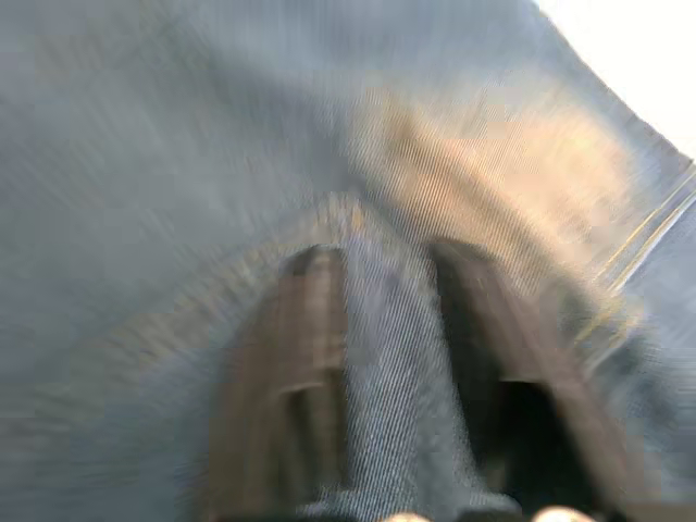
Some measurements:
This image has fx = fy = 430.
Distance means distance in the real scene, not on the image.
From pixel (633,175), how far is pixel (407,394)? approximately 16.0 cm
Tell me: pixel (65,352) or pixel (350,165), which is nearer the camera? pixel (65,352)
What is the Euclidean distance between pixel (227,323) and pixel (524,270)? approximately 8.4 cm
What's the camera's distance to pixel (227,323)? approximately 9.8 cm
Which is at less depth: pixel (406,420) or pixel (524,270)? pixel (406,420)
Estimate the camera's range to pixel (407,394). approximately 10.1 cm
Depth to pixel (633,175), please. approximately 18.9 cm
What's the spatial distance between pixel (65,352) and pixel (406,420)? approximately 7.6 cm
